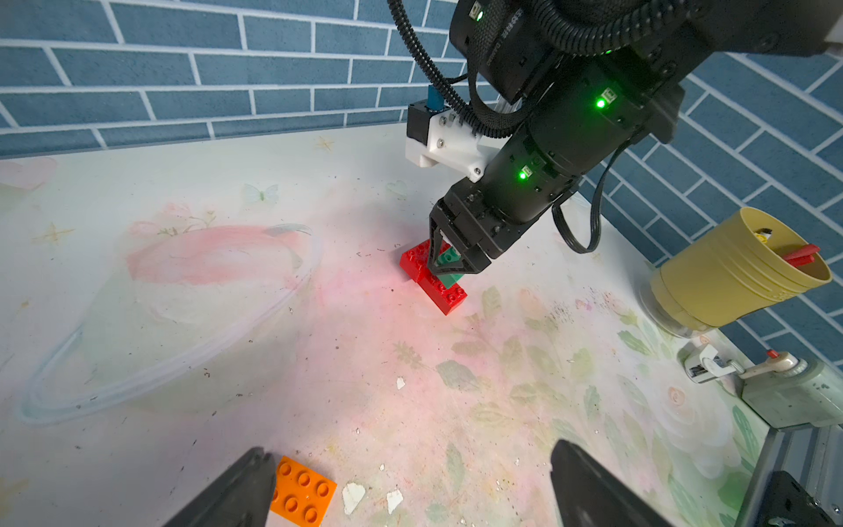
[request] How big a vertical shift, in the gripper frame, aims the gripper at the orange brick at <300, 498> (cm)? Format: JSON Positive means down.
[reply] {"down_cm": 14.3}
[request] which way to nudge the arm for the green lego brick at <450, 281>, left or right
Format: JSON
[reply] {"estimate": "right"}
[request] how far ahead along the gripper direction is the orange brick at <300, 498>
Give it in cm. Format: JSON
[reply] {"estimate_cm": 6.5}
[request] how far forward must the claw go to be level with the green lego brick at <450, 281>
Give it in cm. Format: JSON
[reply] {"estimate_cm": 22.6}
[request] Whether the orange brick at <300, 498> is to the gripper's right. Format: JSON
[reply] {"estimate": false}
